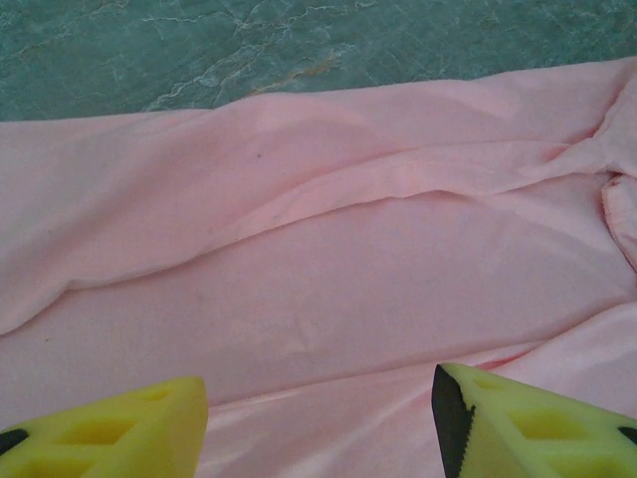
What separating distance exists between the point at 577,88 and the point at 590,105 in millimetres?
14

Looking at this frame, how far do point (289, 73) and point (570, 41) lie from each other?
0.701 feet

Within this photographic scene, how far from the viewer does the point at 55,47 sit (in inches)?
8.46

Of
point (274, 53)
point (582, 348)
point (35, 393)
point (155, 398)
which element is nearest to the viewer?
point (155, 398)

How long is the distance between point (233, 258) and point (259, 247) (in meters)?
0.014

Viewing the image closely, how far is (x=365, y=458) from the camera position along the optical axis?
0.575 ft

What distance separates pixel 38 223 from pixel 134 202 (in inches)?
1.74

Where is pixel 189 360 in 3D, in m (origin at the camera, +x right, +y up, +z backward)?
(-0.056, -0.055, -0.177)

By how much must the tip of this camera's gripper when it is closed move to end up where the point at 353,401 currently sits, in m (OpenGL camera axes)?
(0.018, -0.041, -0.088)

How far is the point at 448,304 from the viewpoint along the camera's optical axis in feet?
0.668

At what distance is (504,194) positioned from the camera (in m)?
0.231

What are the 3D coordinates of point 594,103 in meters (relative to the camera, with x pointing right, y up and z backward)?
(0.192, 0.093, -0.265)

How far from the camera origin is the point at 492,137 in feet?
0.799

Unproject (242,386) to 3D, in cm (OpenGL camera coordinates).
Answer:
(-3.2, -6.7, -17.7)

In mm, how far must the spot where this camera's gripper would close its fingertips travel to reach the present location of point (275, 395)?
94

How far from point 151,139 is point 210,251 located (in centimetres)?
7.0

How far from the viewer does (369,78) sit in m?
0.243

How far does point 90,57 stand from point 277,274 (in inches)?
6.36

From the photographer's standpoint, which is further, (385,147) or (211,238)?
(385,147)

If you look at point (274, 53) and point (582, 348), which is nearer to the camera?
point (582, 348)

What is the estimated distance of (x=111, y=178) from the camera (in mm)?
197

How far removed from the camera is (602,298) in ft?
0.719

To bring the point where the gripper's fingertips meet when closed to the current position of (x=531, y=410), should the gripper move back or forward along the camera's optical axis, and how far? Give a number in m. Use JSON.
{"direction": "back", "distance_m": 0.023}

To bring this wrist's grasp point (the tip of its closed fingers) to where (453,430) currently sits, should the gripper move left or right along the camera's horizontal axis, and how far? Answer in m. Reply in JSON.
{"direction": "right", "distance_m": 0.028}

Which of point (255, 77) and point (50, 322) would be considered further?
point (255, 77)

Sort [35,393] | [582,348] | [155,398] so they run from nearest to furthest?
[155,398], [35,393], [582,348]

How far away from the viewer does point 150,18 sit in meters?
0.231
